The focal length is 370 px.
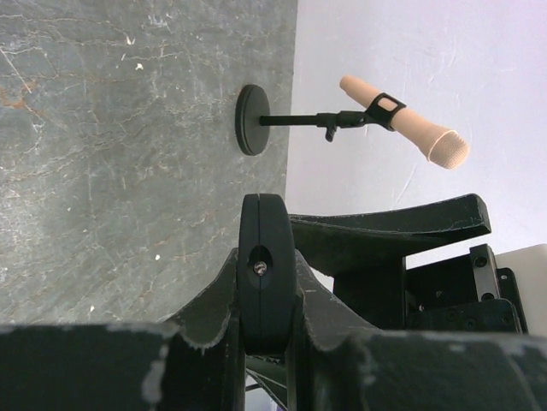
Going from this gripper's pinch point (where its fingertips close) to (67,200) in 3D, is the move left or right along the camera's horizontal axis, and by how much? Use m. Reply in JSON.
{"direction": "left", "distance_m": 0.165}

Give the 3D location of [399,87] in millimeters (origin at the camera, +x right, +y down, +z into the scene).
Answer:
(269, -251, 785)

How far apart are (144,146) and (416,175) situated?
60.3 cm

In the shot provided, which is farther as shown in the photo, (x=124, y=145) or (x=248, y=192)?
(x=248, y=192)

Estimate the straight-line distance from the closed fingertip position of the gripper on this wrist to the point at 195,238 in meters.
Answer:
0.36

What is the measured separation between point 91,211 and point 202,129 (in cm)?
20.3

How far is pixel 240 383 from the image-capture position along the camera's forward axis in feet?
0.28

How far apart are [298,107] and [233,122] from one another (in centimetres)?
33.4

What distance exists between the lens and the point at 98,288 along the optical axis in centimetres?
33.9

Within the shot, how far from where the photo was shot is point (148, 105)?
0.38m

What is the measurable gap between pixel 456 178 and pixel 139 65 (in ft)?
2.17

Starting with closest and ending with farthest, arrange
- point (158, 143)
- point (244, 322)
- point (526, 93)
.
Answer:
point (244, 322) → point (158, 143) → point (526, 93)

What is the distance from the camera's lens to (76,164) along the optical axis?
0.30 m

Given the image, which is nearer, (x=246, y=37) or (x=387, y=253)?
(x=387, y=253)

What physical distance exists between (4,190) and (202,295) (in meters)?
0.23

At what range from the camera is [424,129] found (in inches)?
19.22

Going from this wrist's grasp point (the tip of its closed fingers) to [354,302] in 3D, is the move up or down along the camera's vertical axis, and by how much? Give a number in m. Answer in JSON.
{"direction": "down", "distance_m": 0.037}

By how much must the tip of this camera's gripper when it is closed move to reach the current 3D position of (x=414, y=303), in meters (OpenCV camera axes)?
(0.081, 0.034, 0.053)

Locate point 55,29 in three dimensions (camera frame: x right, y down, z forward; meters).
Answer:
(-0.163, -0.131, 0.271)

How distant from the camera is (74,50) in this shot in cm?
28.8

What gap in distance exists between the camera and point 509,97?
0.72 meters

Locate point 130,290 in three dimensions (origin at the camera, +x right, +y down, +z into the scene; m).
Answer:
(-0.149, 0.088, 0.380)

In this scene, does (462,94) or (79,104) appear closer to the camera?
(79,104)

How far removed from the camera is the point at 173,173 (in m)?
0.43

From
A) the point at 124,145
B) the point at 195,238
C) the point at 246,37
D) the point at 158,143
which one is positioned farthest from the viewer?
the point at 246,37

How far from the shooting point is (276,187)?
0.79 m

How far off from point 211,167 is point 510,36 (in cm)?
64.6
